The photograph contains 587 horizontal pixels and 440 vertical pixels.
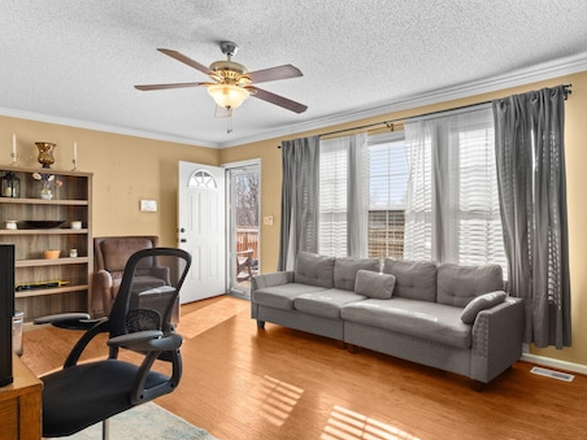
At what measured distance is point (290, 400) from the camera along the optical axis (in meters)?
2.74

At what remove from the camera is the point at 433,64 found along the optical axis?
3.19 m

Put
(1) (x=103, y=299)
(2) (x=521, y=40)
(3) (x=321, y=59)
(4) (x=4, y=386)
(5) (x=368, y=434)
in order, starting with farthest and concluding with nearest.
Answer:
(1) (x=103, y=299), (3) (x=321, y=59), (2) (x=521, y=40), (5) (x=368, y=434), (4) (x=4, y=386)

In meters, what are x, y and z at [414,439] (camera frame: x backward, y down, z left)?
(-2.16, 1.29, -0.72)

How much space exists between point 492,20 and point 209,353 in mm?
3588

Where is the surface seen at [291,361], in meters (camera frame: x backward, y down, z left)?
(-3.50, 1.30, 0.00)

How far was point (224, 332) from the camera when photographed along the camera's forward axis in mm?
4432

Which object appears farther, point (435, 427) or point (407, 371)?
point (407, 371)

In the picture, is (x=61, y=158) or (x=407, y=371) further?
(x=61, y=158)

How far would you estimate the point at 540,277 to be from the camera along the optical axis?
3011 mm

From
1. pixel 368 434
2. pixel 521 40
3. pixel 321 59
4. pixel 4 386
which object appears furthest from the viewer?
pixel 321 59

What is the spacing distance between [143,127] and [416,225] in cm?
406

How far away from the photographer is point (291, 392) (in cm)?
286

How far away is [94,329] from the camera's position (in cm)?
195

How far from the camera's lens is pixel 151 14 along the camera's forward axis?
2.62 metres

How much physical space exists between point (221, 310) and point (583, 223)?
4437 millimetres

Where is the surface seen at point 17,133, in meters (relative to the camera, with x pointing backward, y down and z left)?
(-5.02, -1.03, 3.24)

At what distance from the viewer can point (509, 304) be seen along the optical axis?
2.92 meters

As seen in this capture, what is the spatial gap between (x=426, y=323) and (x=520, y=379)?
888mm

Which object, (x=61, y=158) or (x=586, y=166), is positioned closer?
(x=586, y=166)

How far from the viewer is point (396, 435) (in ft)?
7.26

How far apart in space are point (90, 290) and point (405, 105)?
4496mm

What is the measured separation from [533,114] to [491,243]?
1190 mm
